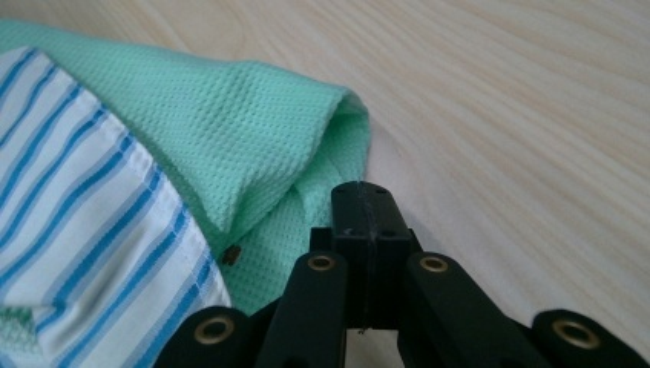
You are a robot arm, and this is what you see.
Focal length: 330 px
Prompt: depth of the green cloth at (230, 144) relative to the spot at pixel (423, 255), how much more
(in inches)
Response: 1.4 inches

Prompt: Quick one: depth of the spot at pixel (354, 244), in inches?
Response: 3.0 inches

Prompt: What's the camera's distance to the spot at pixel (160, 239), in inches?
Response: 3.6 inches

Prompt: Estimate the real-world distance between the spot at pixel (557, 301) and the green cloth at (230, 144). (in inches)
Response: 4.4 inches

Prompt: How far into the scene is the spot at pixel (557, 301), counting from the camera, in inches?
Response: 4.0 inches

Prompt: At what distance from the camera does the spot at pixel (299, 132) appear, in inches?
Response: 3.8 inches

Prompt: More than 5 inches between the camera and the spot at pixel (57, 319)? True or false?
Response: False

